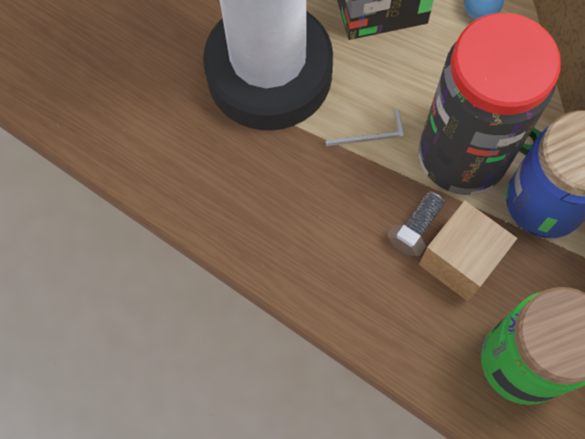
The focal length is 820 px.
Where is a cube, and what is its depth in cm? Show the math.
Position in the image: (466, 251)
Endpoints: (442, 282), (490, 219)
Span in the image = sqrt((490 - 442)^2 + (282 - 219)^2) = 79 px
True span: about 6.0 cm
Depth = focal length * true span / span in the image = 820 * 6.0 / 79 = 62.3 cm
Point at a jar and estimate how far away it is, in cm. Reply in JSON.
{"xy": [538, 347], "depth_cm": 48.8}
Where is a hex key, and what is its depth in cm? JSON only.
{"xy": [373, 136], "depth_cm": 64.6}
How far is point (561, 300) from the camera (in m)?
0.497
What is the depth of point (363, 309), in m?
0.606
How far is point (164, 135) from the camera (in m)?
0.654
